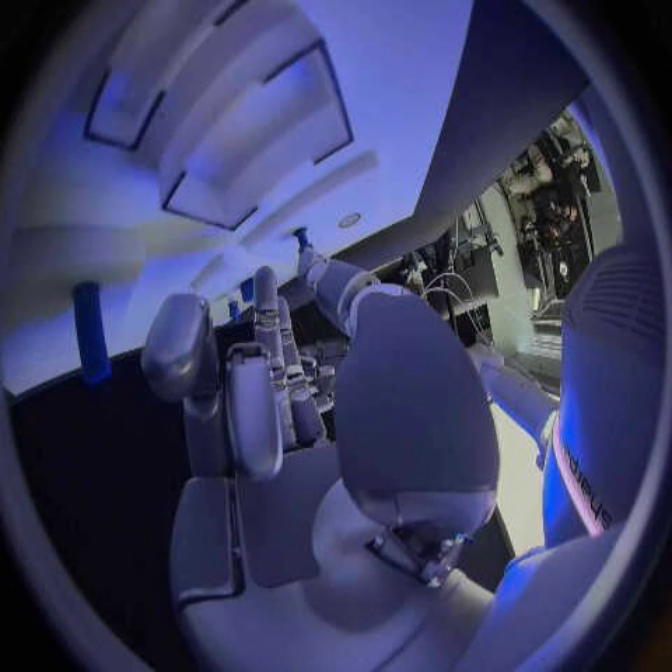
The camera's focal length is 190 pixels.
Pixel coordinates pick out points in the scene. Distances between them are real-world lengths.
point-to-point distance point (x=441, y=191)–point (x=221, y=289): 27.7 cm.
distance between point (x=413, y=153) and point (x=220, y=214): 12.7 cm.
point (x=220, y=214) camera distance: 6.7 cm.
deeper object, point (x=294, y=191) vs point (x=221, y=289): Point (x=221, y=289).
